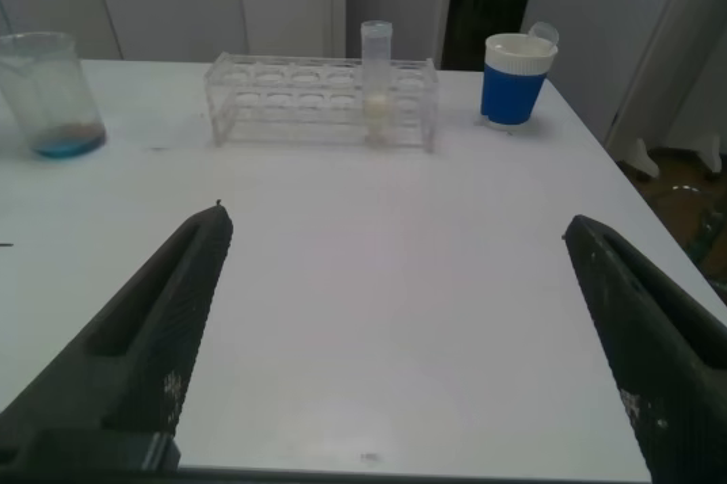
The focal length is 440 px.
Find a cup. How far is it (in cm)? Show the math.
Location: (34, 65)
Endpoints: (22, 34), (65, 157)
Size in the image = √((65 - 22)² + (157 - 34)²) = 130 px
Actual size ≈ 12.2 cm
Depth = focal length × actual size / size in the image = 440 × 12.2 / 130 = 41.3 cm
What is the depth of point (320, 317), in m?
0.306
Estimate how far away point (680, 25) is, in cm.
138.3
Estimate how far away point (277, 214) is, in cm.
39.0
